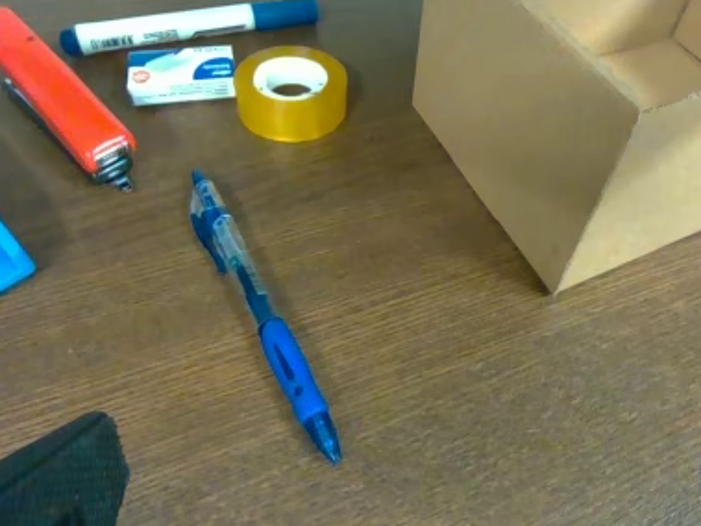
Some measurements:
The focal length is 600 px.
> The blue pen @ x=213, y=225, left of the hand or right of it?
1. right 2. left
2.
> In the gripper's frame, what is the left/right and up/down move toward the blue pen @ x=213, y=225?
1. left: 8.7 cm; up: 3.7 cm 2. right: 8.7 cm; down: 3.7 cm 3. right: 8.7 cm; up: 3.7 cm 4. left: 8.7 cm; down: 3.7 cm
4.
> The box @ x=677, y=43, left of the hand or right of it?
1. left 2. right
2.
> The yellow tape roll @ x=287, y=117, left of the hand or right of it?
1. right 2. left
2.
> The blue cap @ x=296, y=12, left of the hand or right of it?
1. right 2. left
2.
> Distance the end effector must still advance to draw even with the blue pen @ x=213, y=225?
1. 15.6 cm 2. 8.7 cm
1.
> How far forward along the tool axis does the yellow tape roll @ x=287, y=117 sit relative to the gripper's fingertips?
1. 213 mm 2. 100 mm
1.
